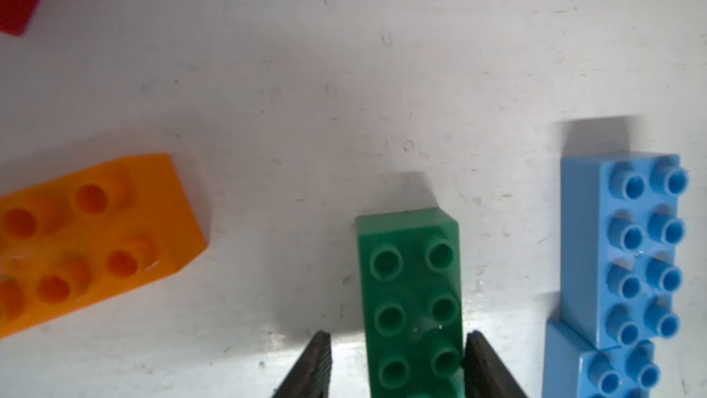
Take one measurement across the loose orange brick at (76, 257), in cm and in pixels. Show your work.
Physical size ≈ 3.1 cm
Endpoints: (48, 181), (94, 303)
Size in the image = √((94 - 48)² + (303 - 181)²) = 130 px
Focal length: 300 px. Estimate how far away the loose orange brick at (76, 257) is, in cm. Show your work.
Distance = focal length · physical size / size in the image = 300 · 3.1 / 130 = 7.2 cm
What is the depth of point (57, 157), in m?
0.088
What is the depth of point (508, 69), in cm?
10.8
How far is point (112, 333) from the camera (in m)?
0.097
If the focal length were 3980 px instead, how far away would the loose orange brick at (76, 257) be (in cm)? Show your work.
Distance = focal length · physical size / size in the image = 3980 · 3.1 / 130 = 94.9 cm
